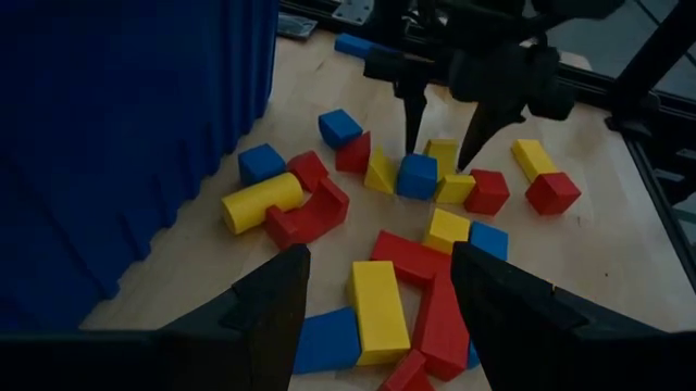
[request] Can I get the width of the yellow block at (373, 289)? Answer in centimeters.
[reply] 2.9 centimeters
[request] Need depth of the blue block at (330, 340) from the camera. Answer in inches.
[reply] 8.6 inches
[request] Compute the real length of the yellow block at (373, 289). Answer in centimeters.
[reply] 6.6 centimeters
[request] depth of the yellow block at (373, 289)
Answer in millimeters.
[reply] 235 millimeters
